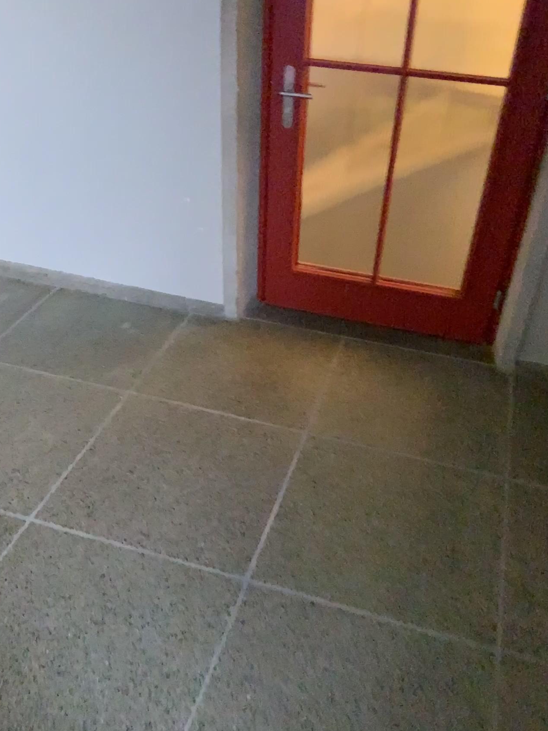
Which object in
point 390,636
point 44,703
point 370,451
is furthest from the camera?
point 370,451

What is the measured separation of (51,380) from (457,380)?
1661mm

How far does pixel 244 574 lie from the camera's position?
2.04 meters

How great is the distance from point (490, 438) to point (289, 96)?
153 centimetres

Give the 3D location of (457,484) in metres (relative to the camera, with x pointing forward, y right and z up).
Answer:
(2.36, 0.64, -0.41)

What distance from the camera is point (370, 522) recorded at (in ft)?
7.27

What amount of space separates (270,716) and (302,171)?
6.75 ft

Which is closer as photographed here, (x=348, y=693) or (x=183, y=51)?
(x=348, y=693)

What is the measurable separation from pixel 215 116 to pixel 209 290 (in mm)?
792

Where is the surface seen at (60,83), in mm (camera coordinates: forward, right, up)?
(2778, -870, 1149)

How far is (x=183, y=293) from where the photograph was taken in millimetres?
3185

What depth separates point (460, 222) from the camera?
2.98 meters

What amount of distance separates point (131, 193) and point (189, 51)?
2.22ft

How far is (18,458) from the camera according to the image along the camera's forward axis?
2.40 meters

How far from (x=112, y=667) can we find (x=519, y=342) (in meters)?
1.96

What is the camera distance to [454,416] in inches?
104

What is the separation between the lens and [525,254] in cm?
257

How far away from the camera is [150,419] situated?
2588 millimetres

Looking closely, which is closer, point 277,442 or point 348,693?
point 348,693

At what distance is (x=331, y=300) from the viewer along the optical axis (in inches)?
123

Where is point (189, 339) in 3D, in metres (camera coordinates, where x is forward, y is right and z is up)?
(3.03, -0.37, 0.12)

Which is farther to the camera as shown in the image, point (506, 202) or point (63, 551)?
point (506, 202)

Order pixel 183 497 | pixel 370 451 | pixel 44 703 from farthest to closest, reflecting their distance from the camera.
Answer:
pixel 370 451 → pixel 183 497 → pixel 44 703
